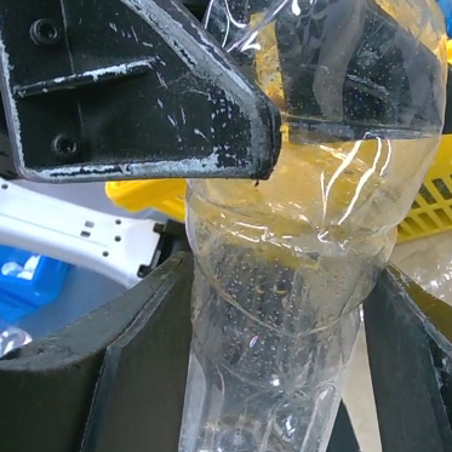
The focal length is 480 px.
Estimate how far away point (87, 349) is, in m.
0.075
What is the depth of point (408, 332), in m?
0.094
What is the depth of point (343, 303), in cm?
12.6
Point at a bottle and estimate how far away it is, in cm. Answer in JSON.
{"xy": [336, 28], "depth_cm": 10.0}
